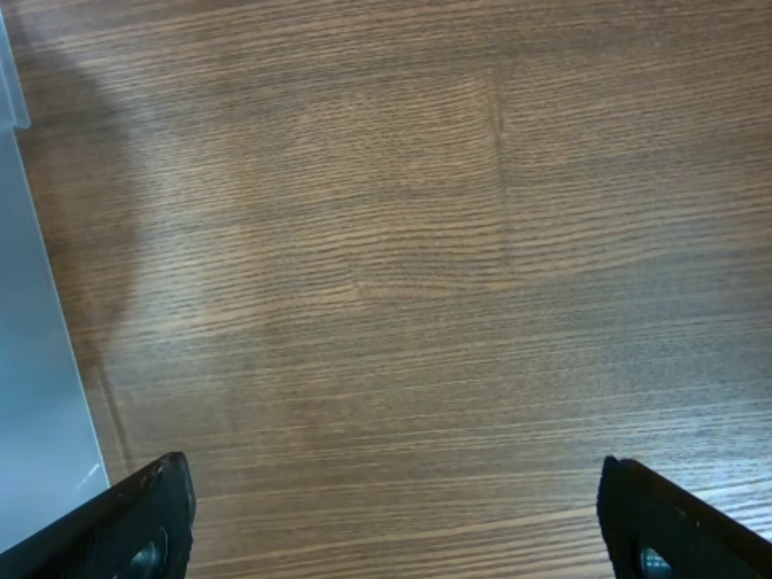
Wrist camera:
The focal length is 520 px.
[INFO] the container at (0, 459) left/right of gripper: left
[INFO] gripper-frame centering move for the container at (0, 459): left 211 mm / down 119 mm
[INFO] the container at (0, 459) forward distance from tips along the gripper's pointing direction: 132 mm
